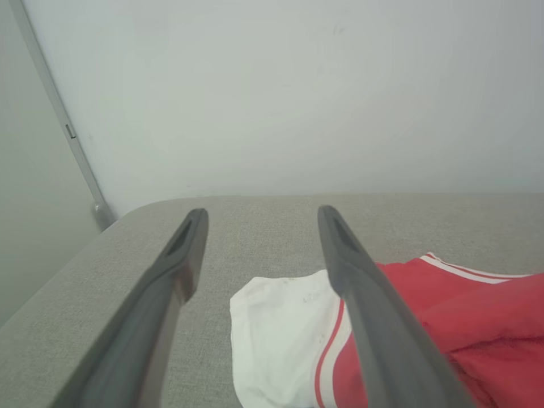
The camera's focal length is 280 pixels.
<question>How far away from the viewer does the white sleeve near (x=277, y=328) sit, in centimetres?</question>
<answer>About 25.1 cm.</answer>
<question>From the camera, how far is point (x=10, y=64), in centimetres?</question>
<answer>Its depth is about 53.5 cm.</answer>
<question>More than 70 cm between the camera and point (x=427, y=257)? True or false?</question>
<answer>false</answer>
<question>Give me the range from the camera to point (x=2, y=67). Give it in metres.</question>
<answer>0.521 m.</answer>
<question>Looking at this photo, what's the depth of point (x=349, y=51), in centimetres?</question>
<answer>51.8 cm from the camera.</answer>
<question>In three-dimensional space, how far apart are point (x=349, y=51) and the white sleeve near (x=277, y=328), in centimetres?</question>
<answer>Approximately 50.8 cm.</answer>
